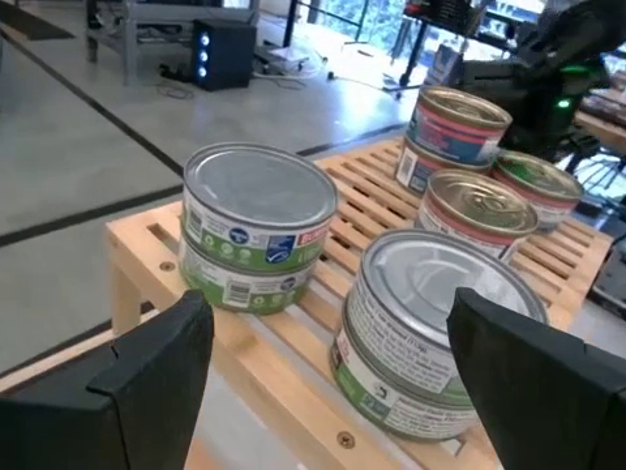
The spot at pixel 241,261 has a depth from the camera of 0.2 metres.
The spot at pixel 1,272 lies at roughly 1.4 metres from the camera.
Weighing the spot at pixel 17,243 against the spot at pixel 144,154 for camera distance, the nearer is the spot at pixel 17,243.
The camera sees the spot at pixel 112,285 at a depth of 0.3 metres.
